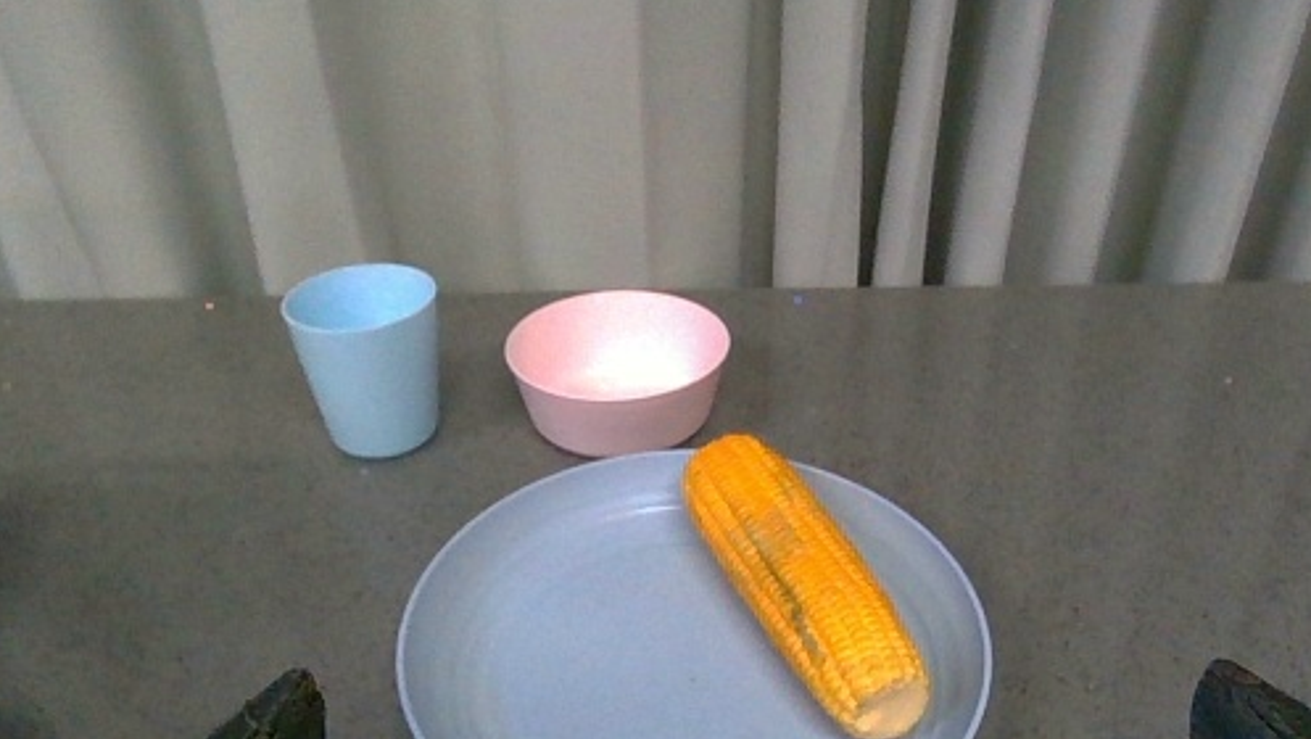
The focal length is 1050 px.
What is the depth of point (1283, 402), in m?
0.595
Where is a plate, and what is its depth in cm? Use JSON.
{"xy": [594, 690], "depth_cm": 41.0}
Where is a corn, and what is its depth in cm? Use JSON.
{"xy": [768, 531], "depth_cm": 42.0}
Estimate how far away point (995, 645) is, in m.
0.433
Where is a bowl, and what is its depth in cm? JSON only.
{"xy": [618, 368], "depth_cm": 60.8}
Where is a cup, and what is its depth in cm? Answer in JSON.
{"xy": [378, 399], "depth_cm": 52.8}
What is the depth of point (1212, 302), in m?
0.704
